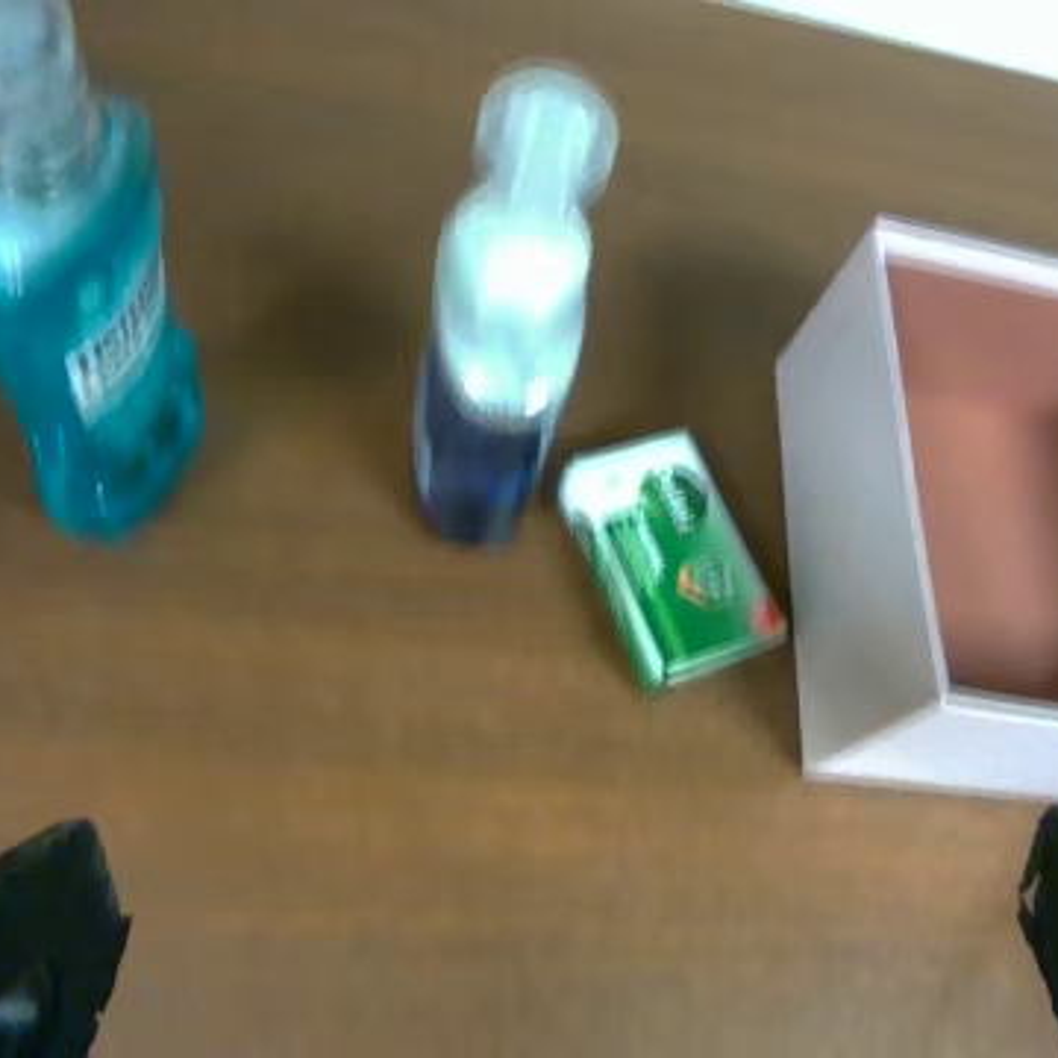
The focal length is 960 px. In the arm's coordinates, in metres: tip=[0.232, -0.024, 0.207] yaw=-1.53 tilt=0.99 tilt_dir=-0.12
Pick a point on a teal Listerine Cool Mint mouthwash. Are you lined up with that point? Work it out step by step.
Teal Listerine Cool Mint mouthwash: pixel (69, 336)
Going straight down, the gripper lands at: (399, 1001)
Offset right in the image ≈ -0.109 m
Offset up in the image ≈ 0.147 m
Image right, in the arm's axes = (cos(yaw), sin(yaw)) = (cos(-1.53), sin(-1.53)) = (0.041, -0.999)
Image up, in the arm's axes = (-sin(yaw), cos(yaw)) = (0.999, 0.041)
Move = offset right × image right + offset up × image up = -0.109 × (0.041, -0.999) + 0.147 × (0.999, 0.041) = (0.142, 0.115) m
Target = tip + move = (0.232, -0.024) + (0.142, 0.115) = (0.374, 0.091) m
Length of the move = √(0.142² + 0.115²) = 0.183 m
Lined up (within 0.02 m)? 0.183 ≥ 0.02, so no
